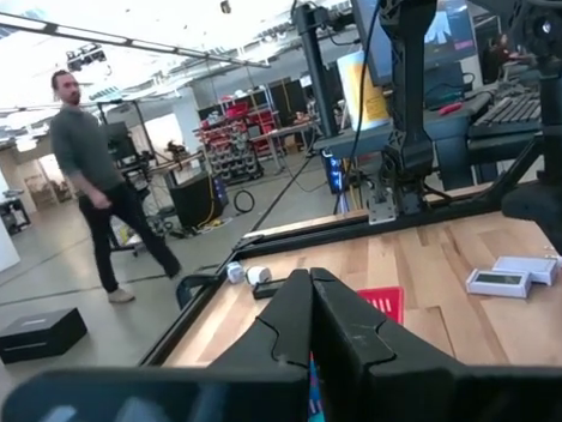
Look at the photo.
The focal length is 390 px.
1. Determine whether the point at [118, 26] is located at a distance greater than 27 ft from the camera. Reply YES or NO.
NO
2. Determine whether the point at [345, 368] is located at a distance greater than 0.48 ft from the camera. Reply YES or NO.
NO
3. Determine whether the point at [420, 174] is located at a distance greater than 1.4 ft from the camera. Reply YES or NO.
YES
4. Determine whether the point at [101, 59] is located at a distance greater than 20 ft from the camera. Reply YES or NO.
NO
